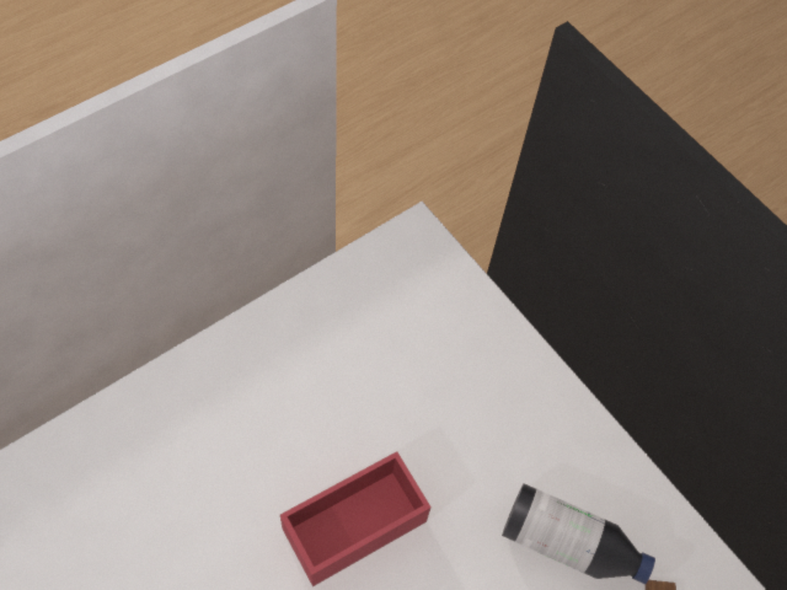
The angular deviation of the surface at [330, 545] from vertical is 90 degrees.
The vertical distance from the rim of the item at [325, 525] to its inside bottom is 5.1 cm.
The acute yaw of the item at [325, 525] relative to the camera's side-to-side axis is 30 degrees.
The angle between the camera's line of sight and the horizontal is 61 degrees.
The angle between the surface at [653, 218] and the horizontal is 90 degrees.
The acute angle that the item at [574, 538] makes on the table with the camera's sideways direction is 24 degrees.
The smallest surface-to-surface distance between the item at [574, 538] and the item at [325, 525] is 8.0 cm.
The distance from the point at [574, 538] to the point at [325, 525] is 26.5 cm.
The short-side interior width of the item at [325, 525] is 5.9 cm.
